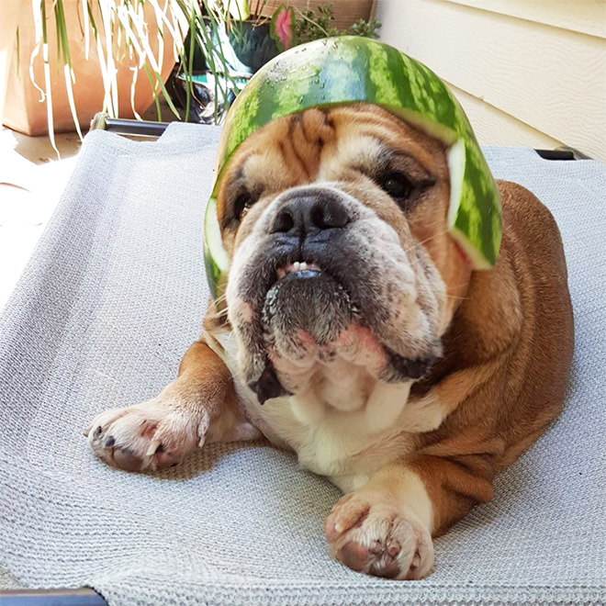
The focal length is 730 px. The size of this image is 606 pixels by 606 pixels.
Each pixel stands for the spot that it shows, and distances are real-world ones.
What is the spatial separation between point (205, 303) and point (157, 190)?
439 mm

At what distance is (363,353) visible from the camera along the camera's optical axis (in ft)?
2.26

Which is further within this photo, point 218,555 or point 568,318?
point 568,318

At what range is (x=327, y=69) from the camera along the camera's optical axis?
75 cm

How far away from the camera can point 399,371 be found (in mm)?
708

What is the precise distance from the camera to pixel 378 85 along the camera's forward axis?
0.75 m

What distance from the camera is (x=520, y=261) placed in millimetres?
995

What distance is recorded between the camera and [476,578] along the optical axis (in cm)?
67

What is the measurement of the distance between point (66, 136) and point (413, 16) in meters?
1.31

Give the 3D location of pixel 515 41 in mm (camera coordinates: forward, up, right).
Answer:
(2039, 735, 598)

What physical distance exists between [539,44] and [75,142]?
150cm

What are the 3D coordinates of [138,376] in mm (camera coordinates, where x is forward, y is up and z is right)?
(1039, -106, -236)

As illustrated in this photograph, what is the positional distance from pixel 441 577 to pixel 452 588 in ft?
0.17

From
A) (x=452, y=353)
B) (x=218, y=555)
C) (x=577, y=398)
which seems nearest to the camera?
(x=218, y=555)

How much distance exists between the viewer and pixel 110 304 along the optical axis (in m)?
1.18

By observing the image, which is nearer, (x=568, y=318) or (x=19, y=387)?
(x=19, y=387)

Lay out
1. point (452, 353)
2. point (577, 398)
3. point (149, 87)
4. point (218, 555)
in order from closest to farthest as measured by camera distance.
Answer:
point (218, 555) → point (452, 353) → point (577, 398) → point (149, 87)

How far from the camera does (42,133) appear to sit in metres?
2.47

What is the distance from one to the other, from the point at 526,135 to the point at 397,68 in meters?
1.42

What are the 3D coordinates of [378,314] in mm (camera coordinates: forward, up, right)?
(664, -11, 69)

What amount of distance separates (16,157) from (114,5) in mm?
751

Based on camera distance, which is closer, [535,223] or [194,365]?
[194,365]

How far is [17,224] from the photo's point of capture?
178 cm
